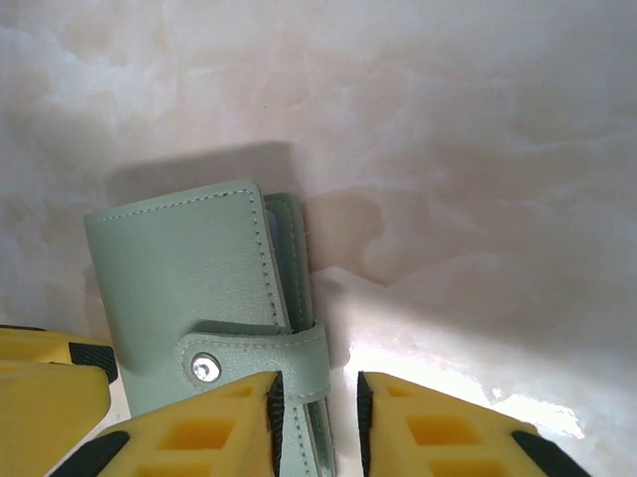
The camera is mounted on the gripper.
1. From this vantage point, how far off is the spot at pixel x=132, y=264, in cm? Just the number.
12.5
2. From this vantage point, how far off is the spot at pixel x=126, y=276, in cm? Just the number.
12.6
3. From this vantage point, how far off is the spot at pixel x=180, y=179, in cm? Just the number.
13.7
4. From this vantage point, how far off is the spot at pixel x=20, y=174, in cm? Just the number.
16.8
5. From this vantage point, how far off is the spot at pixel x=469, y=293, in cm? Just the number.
10.8
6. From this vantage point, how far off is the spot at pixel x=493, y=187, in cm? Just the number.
10.1
